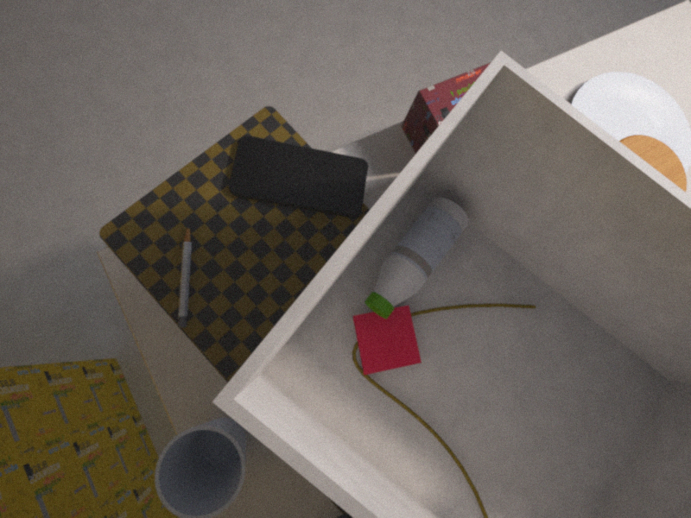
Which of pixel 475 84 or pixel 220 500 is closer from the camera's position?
pixel 475 84

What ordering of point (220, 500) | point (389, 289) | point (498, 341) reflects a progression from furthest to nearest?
point (498, 341) → point (389, 289) → point (220, 500)

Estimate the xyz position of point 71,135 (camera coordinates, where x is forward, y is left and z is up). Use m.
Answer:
(1.301, 0.857, 0.385)

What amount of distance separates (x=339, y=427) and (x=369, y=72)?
1.34 m

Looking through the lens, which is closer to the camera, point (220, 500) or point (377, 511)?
point (377, 511)

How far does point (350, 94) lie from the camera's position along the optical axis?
144.9cm

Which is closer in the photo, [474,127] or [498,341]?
[474,127]

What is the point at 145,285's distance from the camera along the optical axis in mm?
446

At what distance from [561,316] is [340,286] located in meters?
0.27

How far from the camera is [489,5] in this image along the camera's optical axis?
1.60m

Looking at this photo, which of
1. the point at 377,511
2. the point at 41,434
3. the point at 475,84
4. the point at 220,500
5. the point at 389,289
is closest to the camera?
the point at 377,511

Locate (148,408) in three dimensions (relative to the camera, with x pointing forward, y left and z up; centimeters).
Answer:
(117.4, 55.7, -42.3)

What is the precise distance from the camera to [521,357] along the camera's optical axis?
1.568 feet

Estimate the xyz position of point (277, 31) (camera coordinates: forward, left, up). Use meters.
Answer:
(1.463, 0.238, 0.801)

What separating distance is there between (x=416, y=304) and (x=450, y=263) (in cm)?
6.4

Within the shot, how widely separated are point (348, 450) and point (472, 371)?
171 mm

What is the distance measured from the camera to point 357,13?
4.982 feet

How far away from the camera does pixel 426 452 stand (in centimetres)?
44.4

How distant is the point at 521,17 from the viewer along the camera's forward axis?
5.268 feet

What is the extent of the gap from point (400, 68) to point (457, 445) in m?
1.37

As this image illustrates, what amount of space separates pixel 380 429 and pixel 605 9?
6.472 ft

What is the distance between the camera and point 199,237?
1.519 feet

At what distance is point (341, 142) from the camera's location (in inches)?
55.49
